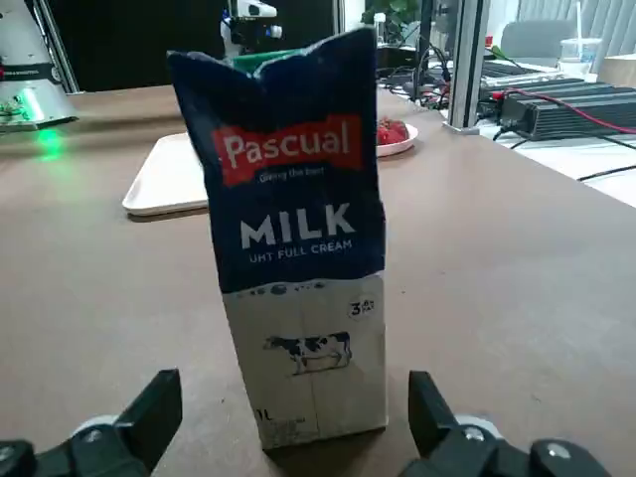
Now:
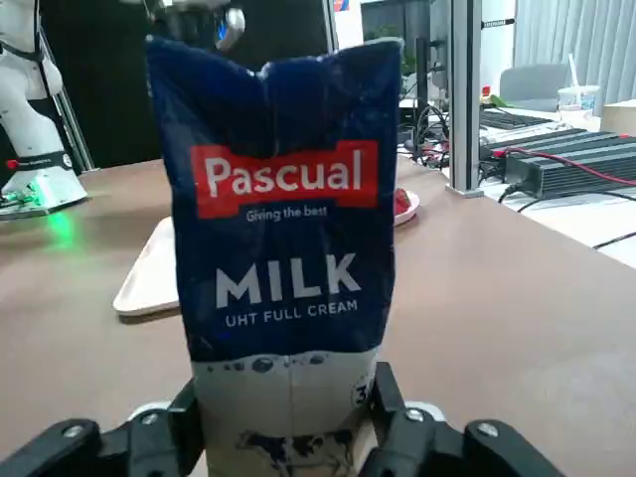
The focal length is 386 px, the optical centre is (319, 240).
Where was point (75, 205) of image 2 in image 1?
[64, 123]
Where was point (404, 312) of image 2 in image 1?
[402, 221]
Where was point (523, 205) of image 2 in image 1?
[515, 143]
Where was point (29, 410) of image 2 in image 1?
[53, 284]
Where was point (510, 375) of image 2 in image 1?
[494, 269]
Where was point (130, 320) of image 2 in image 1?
[139, 219]
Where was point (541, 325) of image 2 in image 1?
[524, 235]
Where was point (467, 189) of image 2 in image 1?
[464, 127]
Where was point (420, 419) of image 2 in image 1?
on the gripper
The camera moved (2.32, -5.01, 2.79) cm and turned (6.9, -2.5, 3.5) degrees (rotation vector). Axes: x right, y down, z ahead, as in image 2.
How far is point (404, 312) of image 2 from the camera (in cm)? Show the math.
Match in image 1: (402, 221)
Lens distortion: small
Without the rotation = (402, 221) rotated by (-6.9, 2.5, -3.5) degrees = (420, 262)
Parallax in y = 262 - 312 = -50 px
Pixels from centre = 262 - 240 = 22 px
Depth = (focal length * move down - pixels from centre * move ahead) / parallax = (386 * (-5.01) - 22 * 2.79) / (-50) = (-1933.86 - 61.38) / (-50) = -1995.24 / (-50) = 39.9 cm
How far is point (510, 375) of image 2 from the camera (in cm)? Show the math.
Match in image 1: (494, 269)
Lens distortion: small
Without the rotation = (494, 269) rotated by (-6.9, 2.5, -3.5) degrees = (521, 306)
Parallax in y = 306 - 375 = -69 px
Pixels from centre = 306 - 240 = 66 px
Depth = (focal length * move down - pixels from centre * move ahead) / parallax = (386 * (-5.01) - 66 * 2.79) / (-69) = (-1933.86 - 184.14) / (-69) = -2118 / (-69) = 30.7 cm
